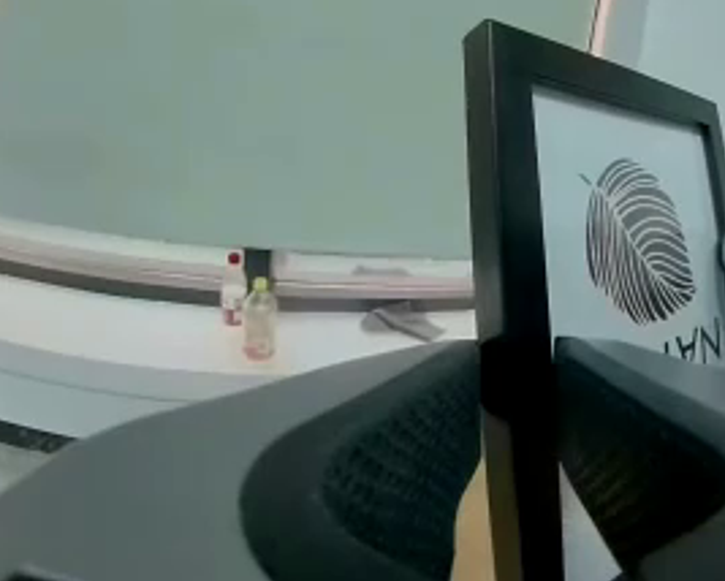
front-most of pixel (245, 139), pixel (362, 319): Pixel (245, 139)
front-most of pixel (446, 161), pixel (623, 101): Pixel (623, 101)
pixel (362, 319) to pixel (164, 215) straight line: 71cm
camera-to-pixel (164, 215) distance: 130cm
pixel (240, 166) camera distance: 125cm
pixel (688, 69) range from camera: 93cm
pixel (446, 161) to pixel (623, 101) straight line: 123cm
